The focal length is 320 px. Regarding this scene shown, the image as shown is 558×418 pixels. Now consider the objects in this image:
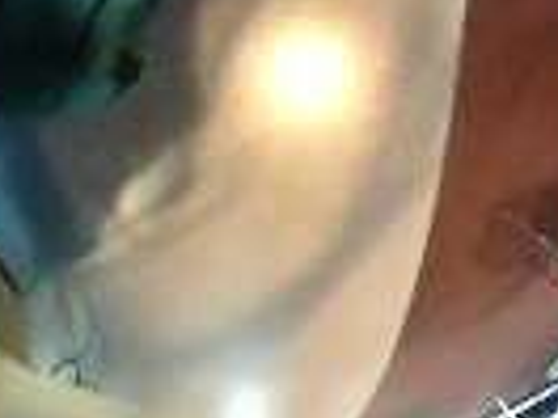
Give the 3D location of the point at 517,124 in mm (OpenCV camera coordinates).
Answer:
(703, -277, 769)

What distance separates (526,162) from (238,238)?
1.11m

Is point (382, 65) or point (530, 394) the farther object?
point (530, 394)

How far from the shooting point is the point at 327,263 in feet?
0.33

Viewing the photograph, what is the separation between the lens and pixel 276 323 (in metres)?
0.11

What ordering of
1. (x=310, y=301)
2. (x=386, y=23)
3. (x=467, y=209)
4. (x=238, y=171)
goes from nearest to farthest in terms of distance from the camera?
(x=386, y=23) < (x=238, y=171) < (x=310, y=301) < (x=467, y=209)

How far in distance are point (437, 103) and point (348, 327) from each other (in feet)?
0.28

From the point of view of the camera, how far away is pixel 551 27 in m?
0.59

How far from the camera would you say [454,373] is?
1.64 m

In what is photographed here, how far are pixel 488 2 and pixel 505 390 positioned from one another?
9.223 feet

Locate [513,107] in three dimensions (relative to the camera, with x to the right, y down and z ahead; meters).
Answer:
(0.663, -0.322, 0.743)

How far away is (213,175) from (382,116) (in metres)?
0.04

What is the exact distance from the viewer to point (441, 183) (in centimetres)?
91.4

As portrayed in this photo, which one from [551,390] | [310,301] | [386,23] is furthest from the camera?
[551,390]

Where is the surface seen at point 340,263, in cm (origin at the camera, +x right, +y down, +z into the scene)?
(1.8, 1.7, 9.9)

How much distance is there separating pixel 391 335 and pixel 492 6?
0.89 metres

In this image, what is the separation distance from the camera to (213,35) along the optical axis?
0.07 metres

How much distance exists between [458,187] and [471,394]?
6.303 feet

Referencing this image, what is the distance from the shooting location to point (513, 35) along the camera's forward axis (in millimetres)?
634

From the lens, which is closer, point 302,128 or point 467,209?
point 302,128

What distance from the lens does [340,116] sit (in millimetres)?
75

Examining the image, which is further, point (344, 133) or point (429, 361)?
point (429, 361)

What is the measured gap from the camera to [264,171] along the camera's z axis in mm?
83
